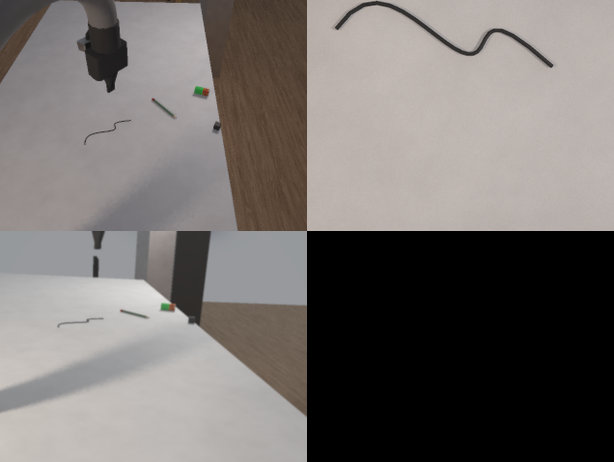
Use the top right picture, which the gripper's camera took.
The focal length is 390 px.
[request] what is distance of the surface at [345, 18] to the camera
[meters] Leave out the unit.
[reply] 0.289
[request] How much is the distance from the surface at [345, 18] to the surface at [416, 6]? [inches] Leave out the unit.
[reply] 2.1
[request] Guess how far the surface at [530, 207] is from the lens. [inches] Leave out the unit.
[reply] 13.1
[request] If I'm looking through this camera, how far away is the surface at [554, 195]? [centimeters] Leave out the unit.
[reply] 33.2
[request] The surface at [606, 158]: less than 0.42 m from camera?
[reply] yes
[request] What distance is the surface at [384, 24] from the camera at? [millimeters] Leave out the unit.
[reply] 296
